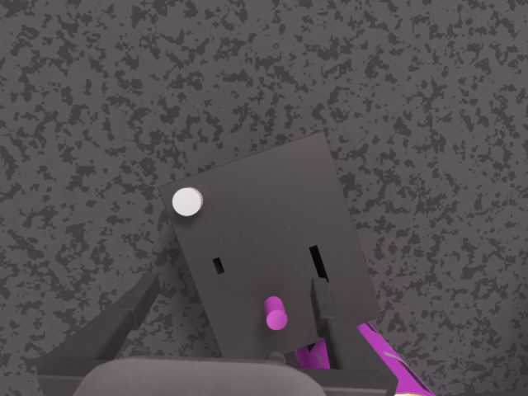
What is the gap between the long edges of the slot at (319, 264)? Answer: 0.2 inches
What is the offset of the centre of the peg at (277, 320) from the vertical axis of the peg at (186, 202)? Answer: 3.1 inches
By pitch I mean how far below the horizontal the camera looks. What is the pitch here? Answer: 84 degrees
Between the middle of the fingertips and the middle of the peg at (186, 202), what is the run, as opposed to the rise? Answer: 1.7 inches
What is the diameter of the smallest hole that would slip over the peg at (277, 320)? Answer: 0.4 inches
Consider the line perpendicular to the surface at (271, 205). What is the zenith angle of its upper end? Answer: 0 degrees
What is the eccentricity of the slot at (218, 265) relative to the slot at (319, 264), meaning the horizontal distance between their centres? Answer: 2.3 inches
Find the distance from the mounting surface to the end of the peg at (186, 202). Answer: 0.3 inches
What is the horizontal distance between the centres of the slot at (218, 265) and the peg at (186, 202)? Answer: 1.6 inches
